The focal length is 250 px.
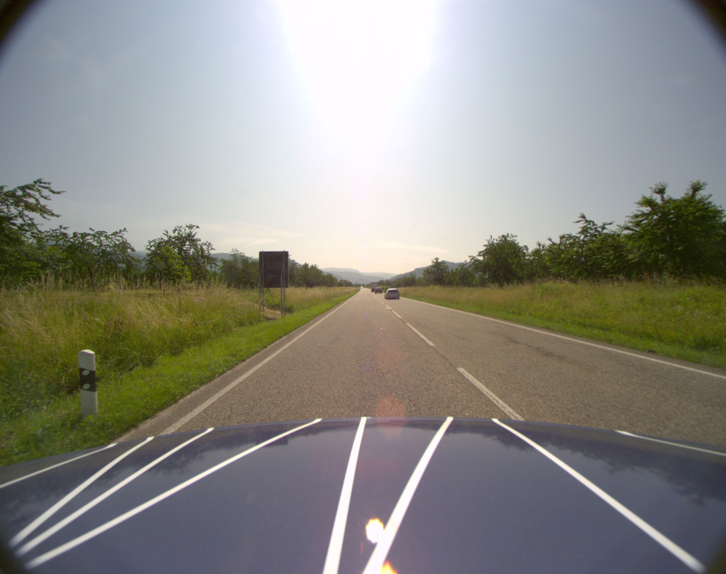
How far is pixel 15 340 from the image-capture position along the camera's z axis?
4.40 metres

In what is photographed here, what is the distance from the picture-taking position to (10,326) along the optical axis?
4.64 m

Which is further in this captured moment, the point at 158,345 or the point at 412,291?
the point at 412,291

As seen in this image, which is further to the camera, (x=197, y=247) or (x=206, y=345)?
(x=197, y=247)

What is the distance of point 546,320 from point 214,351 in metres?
13.0

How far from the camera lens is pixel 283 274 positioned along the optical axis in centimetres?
1467

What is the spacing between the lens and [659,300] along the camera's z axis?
29.2ft

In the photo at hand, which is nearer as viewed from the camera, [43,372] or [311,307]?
[43,372]

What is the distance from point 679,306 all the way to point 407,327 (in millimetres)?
8593

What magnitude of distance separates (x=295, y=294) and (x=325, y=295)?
30.5ft

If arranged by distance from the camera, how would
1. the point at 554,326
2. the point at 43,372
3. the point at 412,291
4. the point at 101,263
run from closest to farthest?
the point at 43,372 < the point at 554,326 < the point at 101,263 < the point at 412,291

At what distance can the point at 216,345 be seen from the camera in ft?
24.6

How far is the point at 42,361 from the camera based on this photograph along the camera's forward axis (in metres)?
4.19

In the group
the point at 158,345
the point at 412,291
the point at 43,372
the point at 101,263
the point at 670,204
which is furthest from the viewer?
the point at 412,291

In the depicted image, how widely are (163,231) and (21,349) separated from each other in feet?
87.0

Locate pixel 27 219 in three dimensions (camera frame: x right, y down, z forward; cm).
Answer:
(-1578, -328, 1194)

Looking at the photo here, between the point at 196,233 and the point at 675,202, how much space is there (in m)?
37.9

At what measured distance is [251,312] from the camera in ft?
36.1

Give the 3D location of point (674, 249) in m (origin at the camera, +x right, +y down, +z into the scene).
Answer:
(18.36, -2.41, 15.12)

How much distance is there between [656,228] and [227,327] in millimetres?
24544

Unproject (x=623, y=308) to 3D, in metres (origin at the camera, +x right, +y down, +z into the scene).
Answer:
(9.46, 0.69, 9.30)

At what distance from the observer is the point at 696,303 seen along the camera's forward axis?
26.4ft

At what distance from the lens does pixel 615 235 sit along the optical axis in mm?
18493
